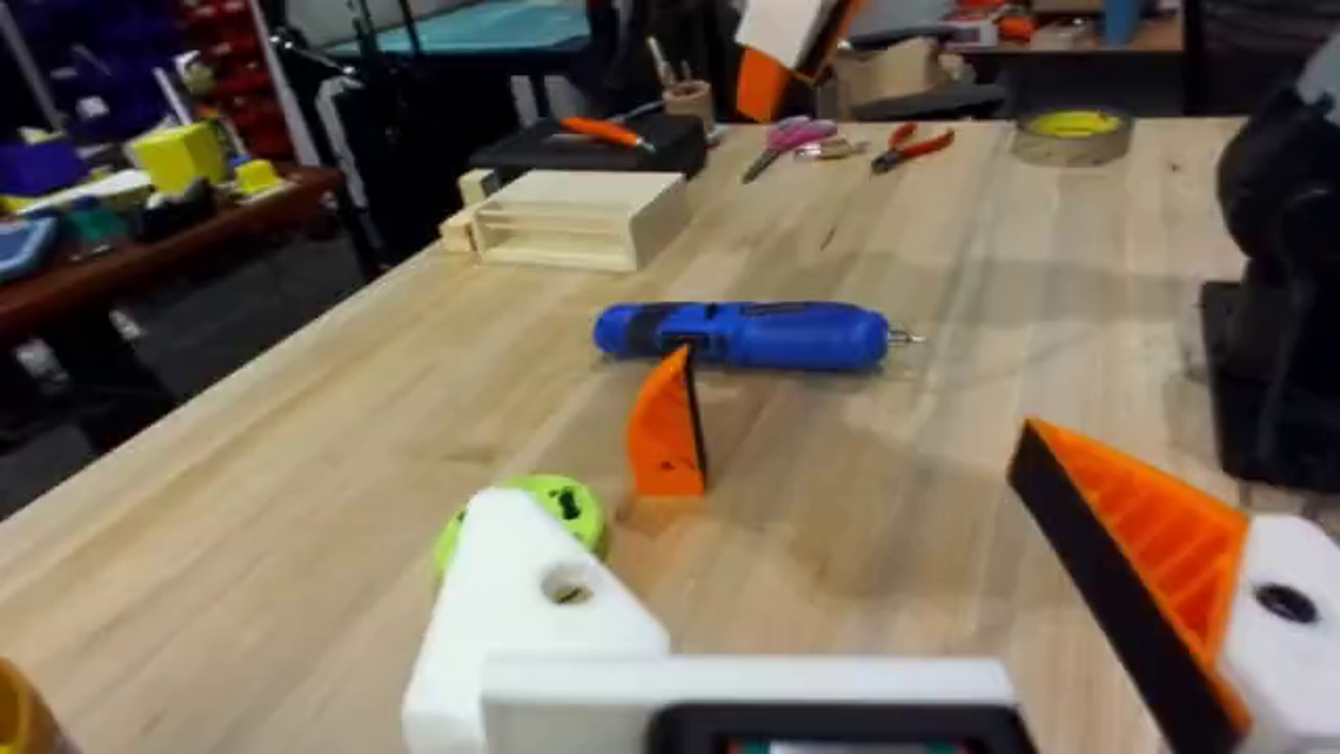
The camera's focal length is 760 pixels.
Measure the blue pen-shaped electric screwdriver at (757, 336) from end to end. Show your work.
Actual size: about 22.3 cm
Opposite edges: (593, 336), (909, 336)
Apparent size = 909 - 593 = 316 px
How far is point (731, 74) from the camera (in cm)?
155.7
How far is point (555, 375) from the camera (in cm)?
56.1
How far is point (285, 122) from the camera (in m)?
3.713
